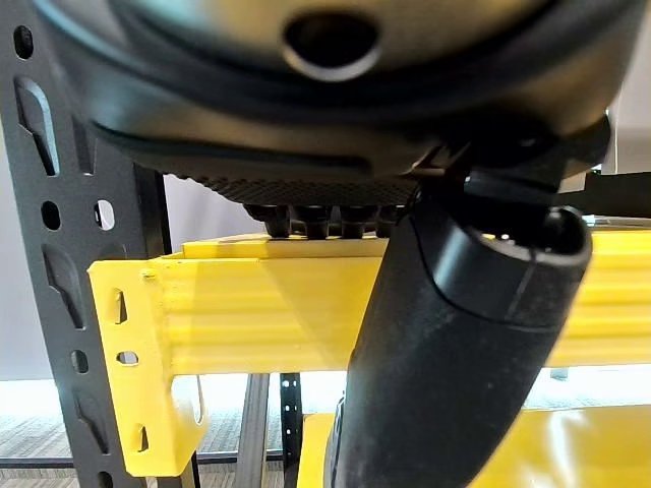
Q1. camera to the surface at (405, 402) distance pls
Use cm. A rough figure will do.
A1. Around 7 centimetres.

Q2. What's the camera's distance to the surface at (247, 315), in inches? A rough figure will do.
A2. Around 6 inches.

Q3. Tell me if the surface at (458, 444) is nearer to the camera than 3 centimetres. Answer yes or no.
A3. No.

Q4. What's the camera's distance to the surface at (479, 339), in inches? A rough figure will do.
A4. Around 2 inches.

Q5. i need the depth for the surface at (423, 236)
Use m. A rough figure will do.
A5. Around 0.06 metres.

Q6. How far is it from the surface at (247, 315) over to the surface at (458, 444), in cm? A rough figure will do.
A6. Around 10 centimetres.

